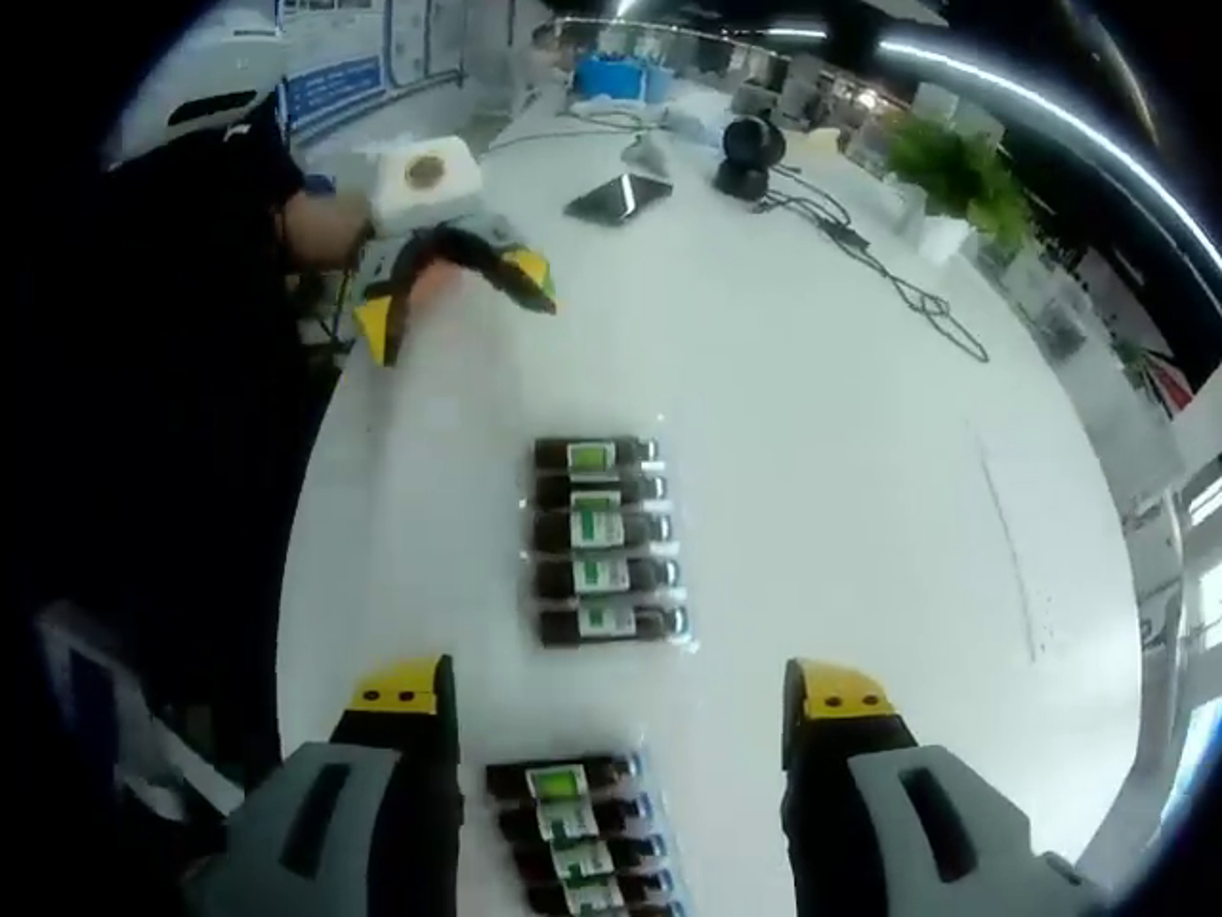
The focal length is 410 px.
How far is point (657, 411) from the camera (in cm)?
26.2
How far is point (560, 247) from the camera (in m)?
0.351
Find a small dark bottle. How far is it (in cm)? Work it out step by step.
Pixel: (600, 574)
Edge pixels: (534, 581), (679, 571)
Size in pixels = √((679 - 534)² + (581 - 571)²) = 145 px
Physical size ≈ 7.2 cm
Distance = focal length · physical size / size in pixels = 410 · 7.2 / 145 = 20.4 cm
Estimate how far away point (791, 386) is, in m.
0.297
